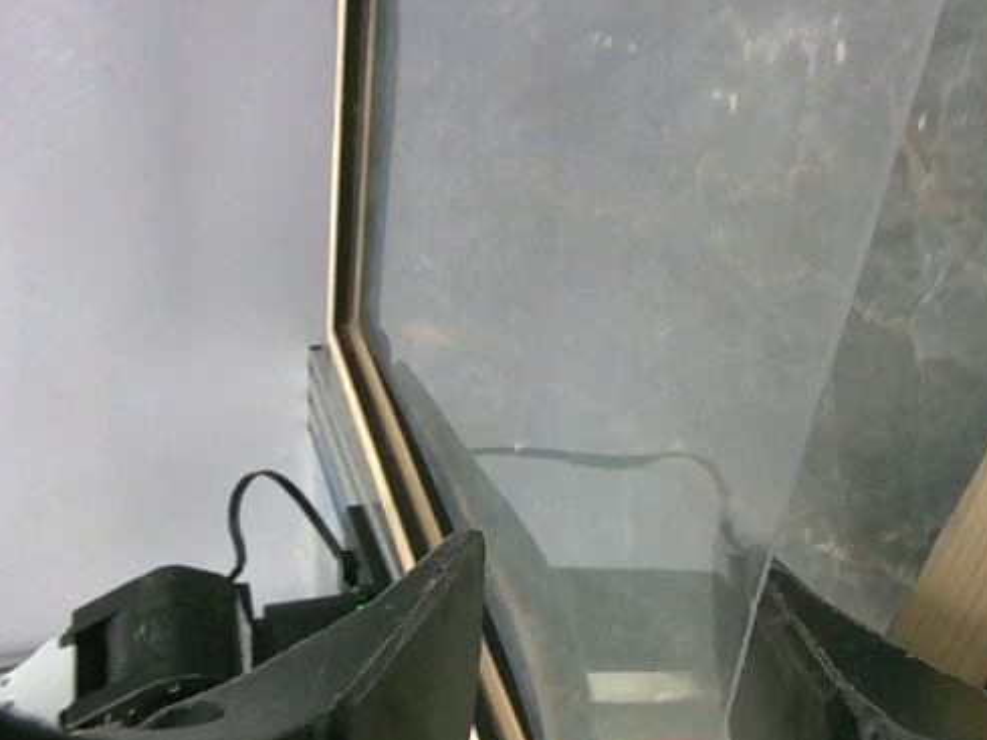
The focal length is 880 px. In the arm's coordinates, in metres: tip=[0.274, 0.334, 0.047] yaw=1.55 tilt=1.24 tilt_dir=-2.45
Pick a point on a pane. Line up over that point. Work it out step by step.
Pane: pixel (638, 115)
Going straight down, the gripper lands at: (785, 528)
Error right in the image ≈ -0.053 m
Error up in the image ≈ 0.091 m
Image right, in the arm's axes = (cos(yaw), sin(yaw)) = (cos(1.55), sin(1.55)) = (0.021, 1.000)
Image up, in the arm's axes = (-sin(yaw), cos(yaw)) = (-1.000, 0.021)
Move = error right * image right + error up * image up = -0.053 * (0.021, 1.000) + 0.091 * (-1.000, 0.021) = (-0.092, -0.051) m
New position = tip + move = (0.274, 0.334) + (-0.092, -0.051) = (0.182, 0.283) m
Distance to move = sqrt((-0.092)^2 + (-0.051)^2) = 0.105 m
Lined up to begin with (within 0.02 m)? 0.105 >= 0.02, so no
